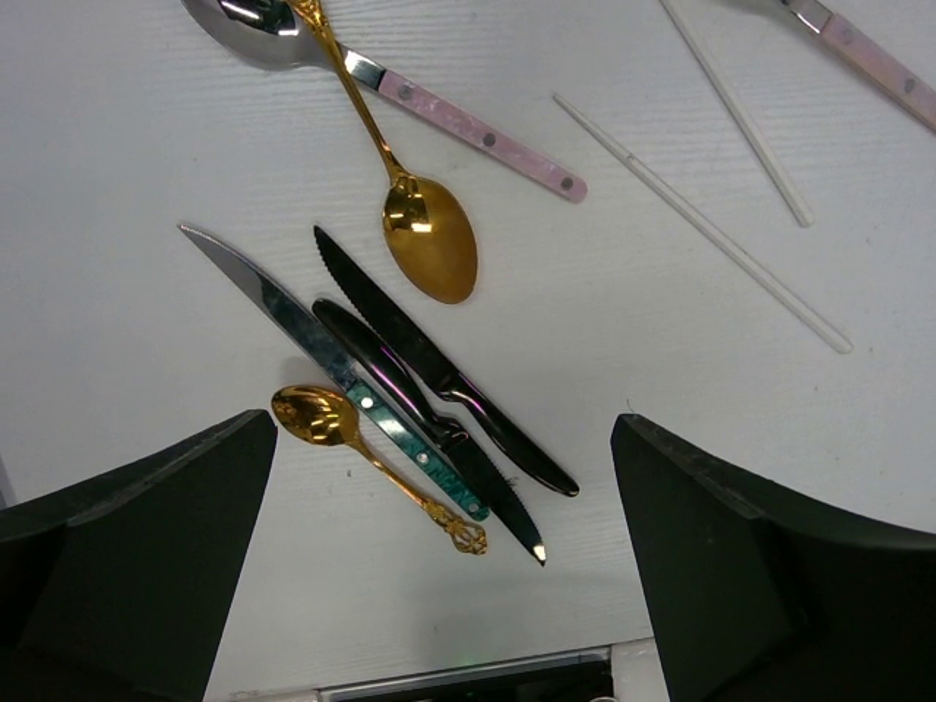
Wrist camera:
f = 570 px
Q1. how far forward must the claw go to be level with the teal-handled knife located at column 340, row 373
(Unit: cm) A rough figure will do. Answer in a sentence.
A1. Counting only the direction the gripper points, the teal-handled knife located at column 340, row 373 is ahead of the jaw tips by 11 centimeters.

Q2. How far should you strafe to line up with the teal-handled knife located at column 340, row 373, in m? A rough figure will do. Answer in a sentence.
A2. For the fingers to line up with the teal-handled knife located at column 340, row 373, the hand should shift 0.06 meters to the left.

